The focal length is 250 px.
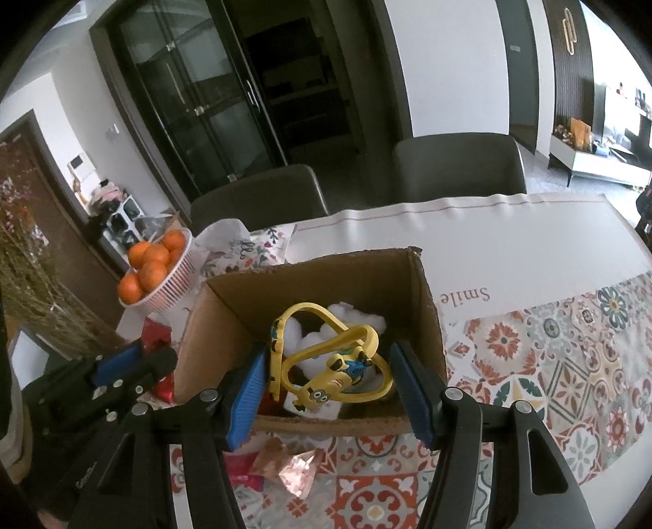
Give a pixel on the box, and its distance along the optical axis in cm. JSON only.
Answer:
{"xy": [318, 280], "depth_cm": 25.5}

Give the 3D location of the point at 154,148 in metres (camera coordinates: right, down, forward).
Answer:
(-1.126, -0.847, 1.155)

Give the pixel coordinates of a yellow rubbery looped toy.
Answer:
(326,366)

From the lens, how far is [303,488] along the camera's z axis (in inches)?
8.02

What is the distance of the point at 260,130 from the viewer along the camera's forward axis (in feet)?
3.872

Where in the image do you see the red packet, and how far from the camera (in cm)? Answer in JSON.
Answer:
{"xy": [157, 338], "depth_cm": 12.9}

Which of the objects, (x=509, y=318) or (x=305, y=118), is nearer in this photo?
(x=509, y=318)

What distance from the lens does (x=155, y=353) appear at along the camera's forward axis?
11.7 cm

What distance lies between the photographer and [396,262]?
230 mm

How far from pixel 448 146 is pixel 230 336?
1.937 ft

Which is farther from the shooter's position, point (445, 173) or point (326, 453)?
point (445, 173)

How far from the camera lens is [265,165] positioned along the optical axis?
1.377 meters

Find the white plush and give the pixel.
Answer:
(357, 318)

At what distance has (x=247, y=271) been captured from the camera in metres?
0.255

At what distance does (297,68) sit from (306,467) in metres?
3.075

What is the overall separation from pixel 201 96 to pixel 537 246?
1624 mm

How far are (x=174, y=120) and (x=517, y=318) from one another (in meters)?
1.792

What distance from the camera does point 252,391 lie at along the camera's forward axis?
87 mm

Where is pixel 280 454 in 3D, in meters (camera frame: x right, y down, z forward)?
(-0.055, 0.194, 0.227)

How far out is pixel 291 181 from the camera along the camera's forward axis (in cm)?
52.3

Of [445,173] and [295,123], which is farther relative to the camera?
[295,123]
